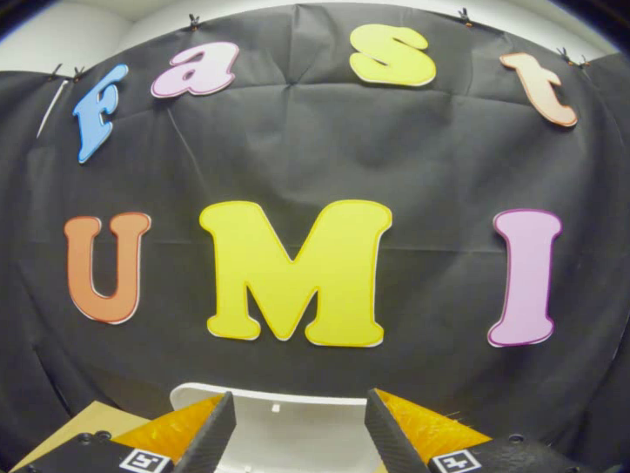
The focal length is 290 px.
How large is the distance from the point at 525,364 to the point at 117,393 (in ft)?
3.461

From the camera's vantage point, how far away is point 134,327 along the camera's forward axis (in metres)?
0.500

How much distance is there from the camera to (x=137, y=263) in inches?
20.26

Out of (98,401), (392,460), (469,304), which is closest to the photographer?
(392,460)

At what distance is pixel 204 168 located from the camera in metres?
0.523

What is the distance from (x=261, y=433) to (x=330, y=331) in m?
0.315

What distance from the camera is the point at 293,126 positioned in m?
0.528

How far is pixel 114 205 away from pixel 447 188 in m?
0.728

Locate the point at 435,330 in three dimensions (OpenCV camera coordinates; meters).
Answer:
(0.231, 0.193, 0.460)

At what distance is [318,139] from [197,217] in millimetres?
296

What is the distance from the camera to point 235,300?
1.644 ft

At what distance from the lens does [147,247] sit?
0.518 metres

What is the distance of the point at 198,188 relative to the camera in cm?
52.1

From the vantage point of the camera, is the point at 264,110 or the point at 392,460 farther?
the point at 264,110

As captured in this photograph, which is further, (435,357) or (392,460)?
(435,357)

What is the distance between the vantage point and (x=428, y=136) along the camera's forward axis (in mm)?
496

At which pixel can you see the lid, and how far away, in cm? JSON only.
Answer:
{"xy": [301, 438], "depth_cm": 17.7}

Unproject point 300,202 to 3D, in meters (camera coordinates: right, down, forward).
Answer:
(-0.026, -0.071, 0.508)
